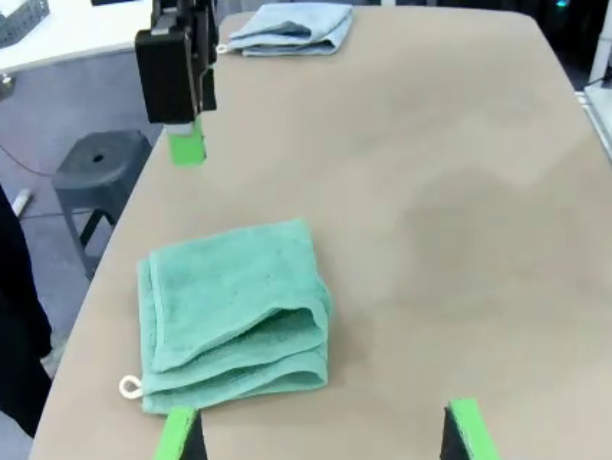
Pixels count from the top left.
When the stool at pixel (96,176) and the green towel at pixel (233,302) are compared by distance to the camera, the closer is the green towel.
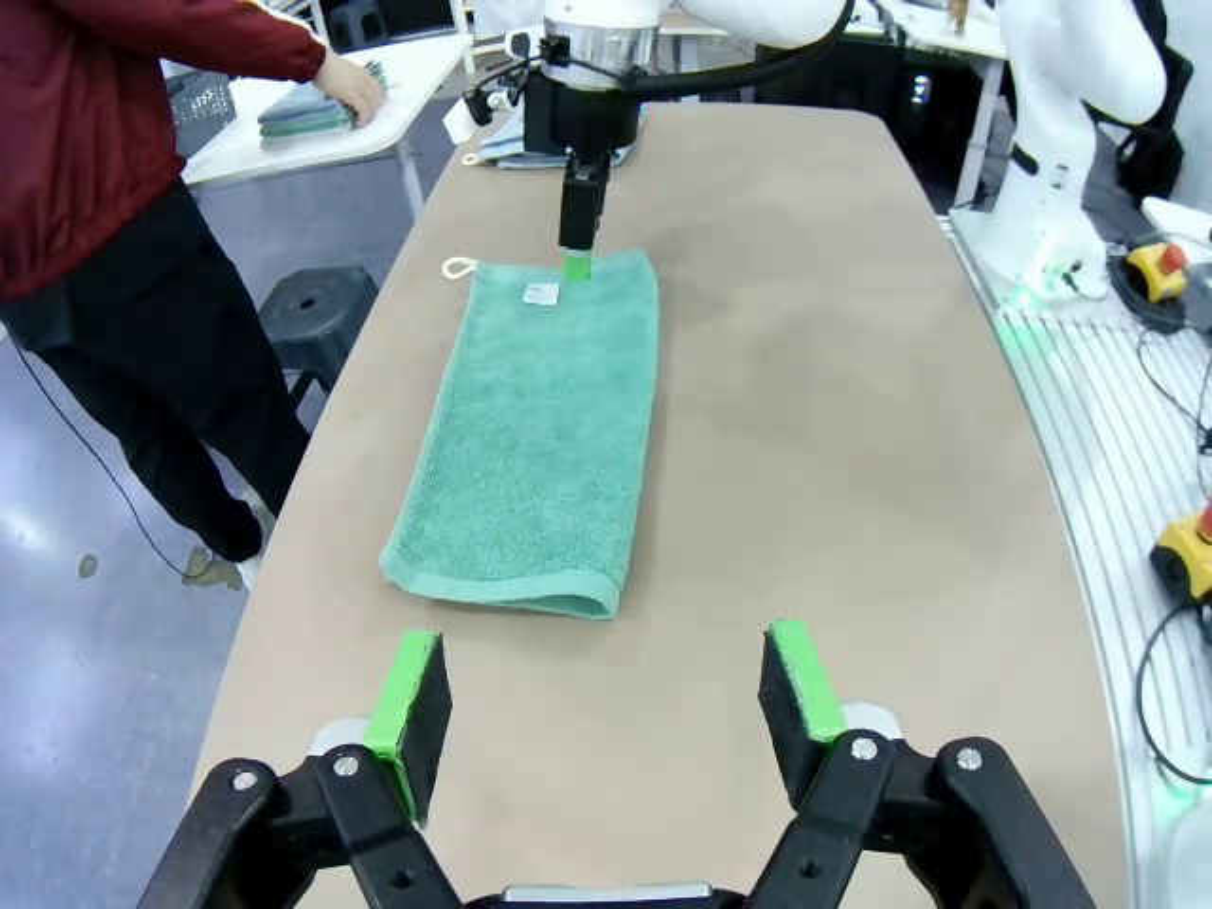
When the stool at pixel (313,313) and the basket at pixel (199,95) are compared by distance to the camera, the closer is the basket.
